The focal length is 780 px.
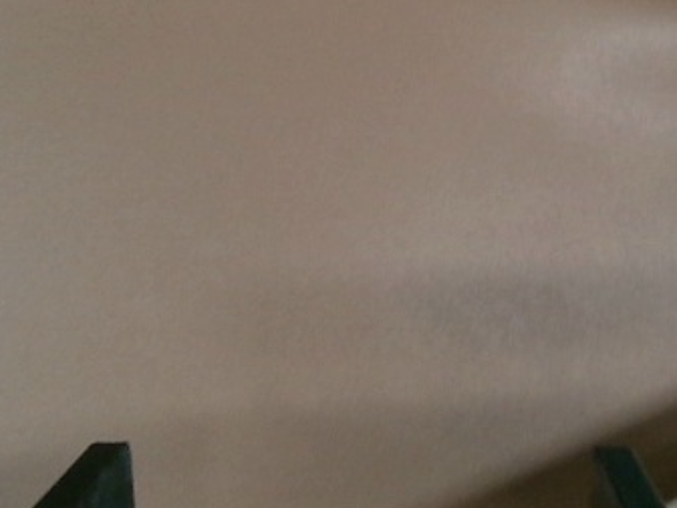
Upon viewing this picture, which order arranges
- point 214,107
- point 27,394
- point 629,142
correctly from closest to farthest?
1. point 27,394
2. point 214,107
3. point 629,142

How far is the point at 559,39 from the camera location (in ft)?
1.12

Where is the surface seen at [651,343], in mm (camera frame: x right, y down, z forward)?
(139, 40, 338)

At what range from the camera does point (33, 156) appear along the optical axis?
0.29 metres

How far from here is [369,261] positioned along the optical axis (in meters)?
0.32

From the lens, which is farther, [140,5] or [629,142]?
[629,142]

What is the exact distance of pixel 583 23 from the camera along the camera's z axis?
0.34 m

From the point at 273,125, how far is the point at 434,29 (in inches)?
3.28

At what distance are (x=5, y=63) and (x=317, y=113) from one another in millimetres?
117

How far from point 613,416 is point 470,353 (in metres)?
0.07

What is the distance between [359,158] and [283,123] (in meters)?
0.03

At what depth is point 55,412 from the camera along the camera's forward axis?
11.42 inches

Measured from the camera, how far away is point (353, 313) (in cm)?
31.4

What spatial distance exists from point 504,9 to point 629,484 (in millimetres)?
255

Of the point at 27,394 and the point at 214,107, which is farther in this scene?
the point at 214,107

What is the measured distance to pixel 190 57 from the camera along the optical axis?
1.014 feet

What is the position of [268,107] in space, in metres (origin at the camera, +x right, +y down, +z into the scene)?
(-0.027, -0.059, 0.314)

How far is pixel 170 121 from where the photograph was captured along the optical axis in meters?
0.30

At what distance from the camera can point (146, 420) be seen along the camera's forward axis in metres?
0.30

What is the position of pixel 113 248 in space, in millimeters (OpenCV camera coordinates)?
(-82, -2, 298)

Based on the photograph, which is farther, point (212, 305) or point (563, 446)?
point (563, 446)

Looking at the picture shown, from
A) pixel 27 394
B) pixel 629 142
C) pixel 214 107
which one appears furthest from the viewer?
pixel 629 142

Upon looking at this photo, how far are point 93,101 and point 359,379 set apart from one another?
0.15 metres
